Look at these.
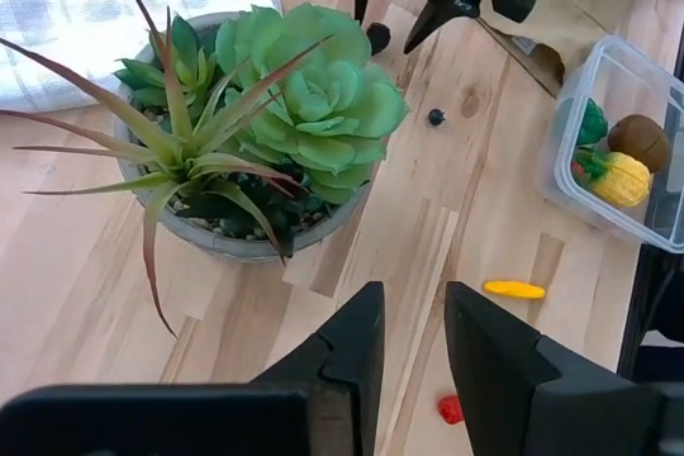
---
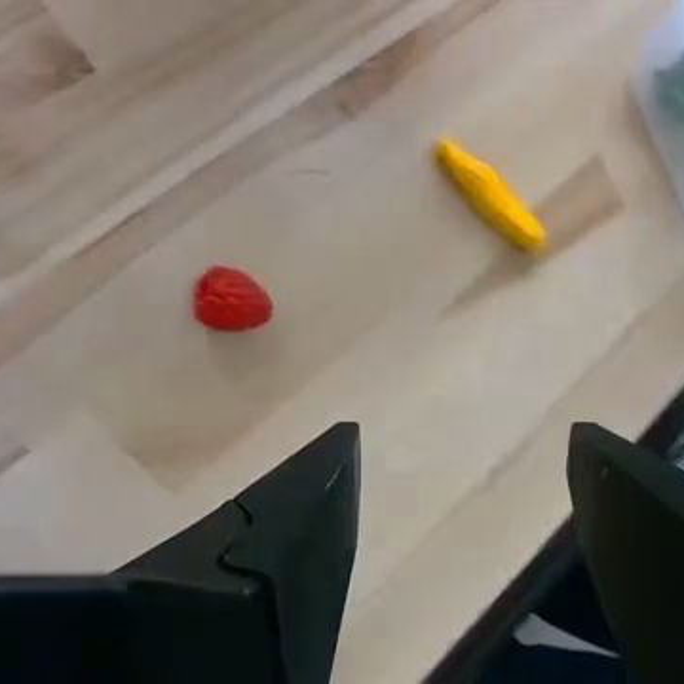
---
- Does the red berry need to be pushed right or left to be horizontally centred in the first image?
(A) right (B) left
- (B)
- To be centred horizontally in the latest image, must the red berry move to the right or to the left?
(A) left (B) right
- (B)
